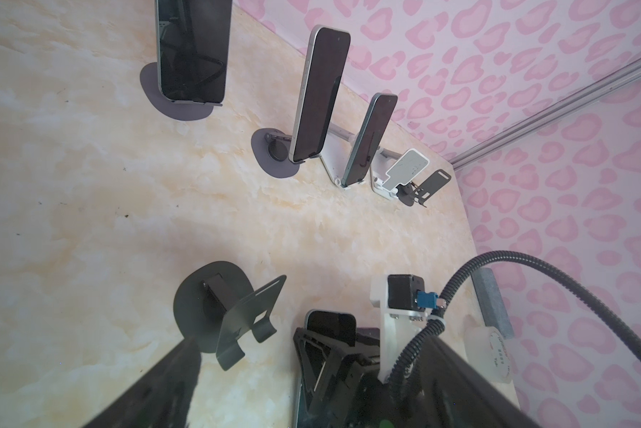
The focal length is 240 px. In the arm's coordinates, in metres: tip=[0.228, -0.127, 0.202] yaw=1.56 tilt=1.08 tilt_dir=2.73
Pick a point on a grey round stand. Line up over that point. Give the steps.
Grey round stand: pixel (178, 110)
Where the gripper would land: (190, 346)
Gap right in the image ~ -0.070 m
Gap up in the image ~ 0.250 m
Image right, in the arm's axes = (cos(yaw), sin(yaw)) = (cos(1.56), sin(1.56)) = (0.011, 1.000)
Image up, in the arm's axes = (-sin(yaw), cos(yaw)) = (-1.000, 0.011)
Move = gap right * image right + gap up * image up = -0.070 * (0.011, 1.000) + 0.250 * (-1.000, 0.011) = (-0.251, -0.067) m
New position = tip + move = (0.228, -0.127) + (-0.251, -0.067) = (-0.023, -0.194) m
Distance to move = sqrt((-0.251)**2 + (-0.067)**2) = 0.260 m
Lined up to begin with (within 0.02 m)? 0.260 >= 0.02, so no
